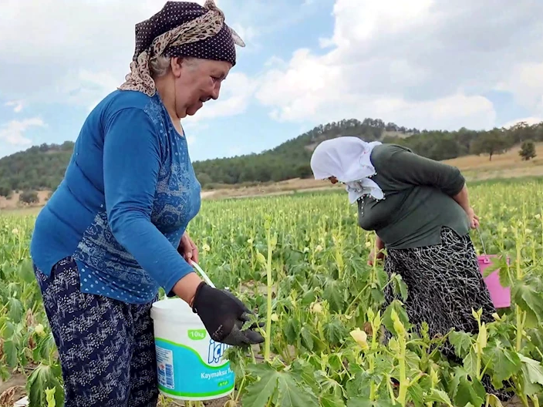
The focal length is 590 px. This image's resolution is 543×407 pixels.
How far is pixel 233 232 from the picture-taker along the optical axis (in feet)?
23.3

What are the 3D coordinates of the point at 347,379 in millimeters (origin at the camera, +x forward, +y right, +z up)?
(1810, 234, -542)

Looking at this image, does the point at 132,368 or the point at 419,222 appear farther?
the point at 419,222

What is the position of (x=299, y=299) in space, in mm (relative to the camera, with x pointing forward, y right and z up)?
(2833, 136, -463)

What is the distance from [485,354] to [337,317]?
0.92 meters

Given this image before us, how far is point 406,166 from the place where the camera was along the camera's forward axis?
9.49ft

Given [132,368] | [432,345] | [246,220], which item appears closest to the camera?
[132,368]

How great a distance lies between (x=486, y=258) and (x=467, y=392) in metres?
1.27

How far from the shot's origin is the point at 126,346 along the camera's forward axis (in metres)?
1.75

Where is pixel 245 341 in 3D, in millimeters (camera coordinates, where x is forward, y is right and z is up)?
(1351, -60, -319)

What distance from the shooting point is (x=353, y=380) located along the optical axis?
58.9 inches

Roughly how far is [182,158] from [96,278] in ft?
1.38

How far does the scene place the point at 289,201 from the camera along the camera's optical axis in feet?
56.8

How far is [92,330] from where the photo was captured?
165 cm

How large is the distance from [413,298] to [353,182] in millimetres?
788

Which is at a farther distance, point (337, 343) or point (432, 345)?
point (432, 345)

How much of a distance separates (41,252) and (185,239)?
1.82ft

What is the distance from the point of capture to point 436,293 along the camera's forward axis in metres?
3.06

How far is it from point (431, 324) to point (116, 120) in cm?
231

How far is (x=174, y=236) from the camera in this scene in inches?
71.2

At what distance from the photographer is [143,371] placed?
193 centimetres

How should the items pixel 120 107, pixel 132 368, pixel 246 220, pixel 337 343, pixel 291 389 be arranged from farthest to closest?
pixel 246 220 > pixel 337 343 > pixel 132 368 > pixel 120 107 > pixel 291 389

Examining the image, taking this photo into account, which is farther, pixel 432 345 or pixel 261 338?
pixel 432 345
